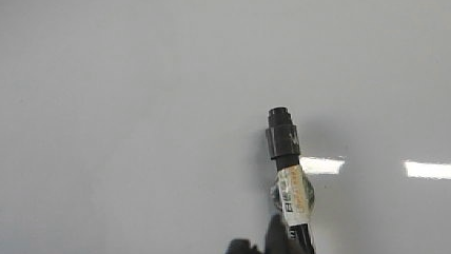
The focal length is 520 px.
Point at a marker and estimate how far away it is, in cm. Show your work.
Location: (282, 136)
Endpoints: (278, 191), (306, 185)
Span in the image = sqrt((306 - 278)**2 + (191 - 185)**2) = 29 px
Physical span ~ 2.0 cm
Distance = focal length * physical span / span in the image = 520 * 2.0 / 29 = 35.9 cm
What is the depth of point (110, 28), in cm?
37.9
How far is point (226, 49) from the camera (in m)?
0.379
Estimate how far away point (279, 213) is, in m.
0.363
